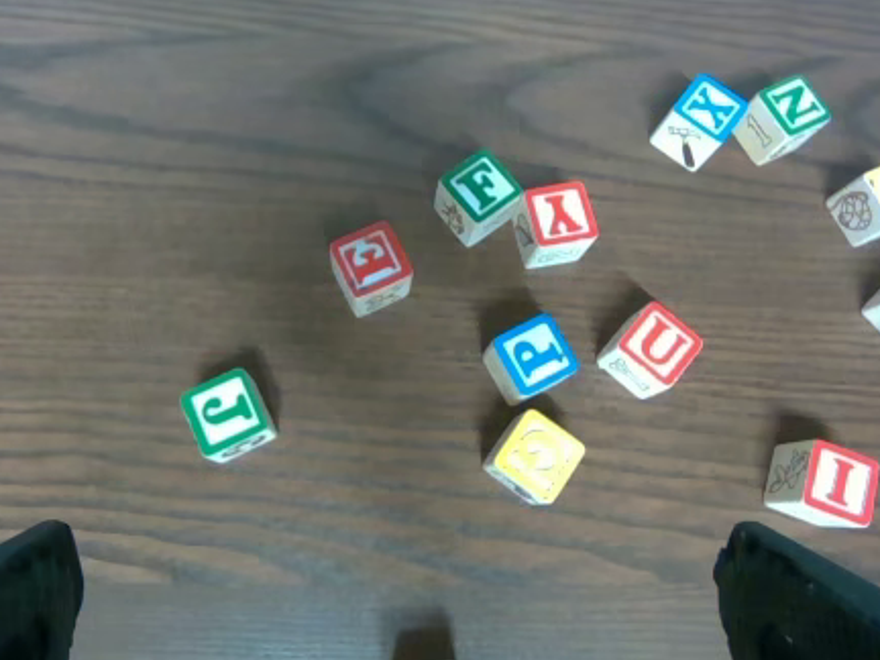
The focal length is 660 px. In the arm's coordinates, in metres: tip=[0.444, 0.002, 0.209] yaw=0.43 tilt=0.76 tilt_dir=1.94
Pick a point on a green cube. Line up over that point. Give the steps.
Green cube: at (223, 406)
Going straight down, the gripper lands at: (363, 541)
Gap right in the image ~ -0.061 m
Gap up in the image ~ 0.056 m
Image right, in the arm's axes = (cos(yaw), sin(yaw)) = (cos(0.43), sin(0.43)) = (0.909, 0.417)
Image up, in the arm's axes = (-sin(yaw), cos(yaw)) = (-0.417, 0.909)
Move = gap right * image right + gap up * image up = -0.061 * (0.909, 0.417) + 0.056 * (-0.417, 0.909) = (-0.079, 0.025) m
New position = tip + move = (0.444, 0.002) + (-0.079, 0.025) = (0.365, 0.027) m
Length of the move = sqrt((-0.079)**2 + 0.025**2) = 0.083 m
Lined up before moving (within 0.02 m)? 0.083 >= 0.02, so no
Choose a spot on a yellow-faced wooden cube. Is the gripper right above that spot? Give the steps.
Yellow-faced wooden cube: at (536, 457)
Going straight down, the gripper lands at: (363, 541)
Gap right in the image ~ 0.073 m
Gap up in the image ~ 0.036 m
Image right, in the arm's axes = (cos(yaw), sin(yaw)) = (cos(0.43), sin(0.43)) = (0.909, 0.417)
Image up, in the arm's axes = (-sin(yaw), cos(yaw)) = (-0.417, 0.909)
Move = gap right * image right + gap up * image up = 0.073 * (0.909, 0.417) + 0.036 * (-0.417, 0.909) = (0.051, 0.063) m
New position = tip + move = (0.444, 0.002) + (0.051, 0.063) = (0.495, 0.065) m
Length of the move = sqrt(0.051**2 + 0.063**2) = 0.081 m
Lined up (within 0.02 m)? 0.081 >= 0.02, so no
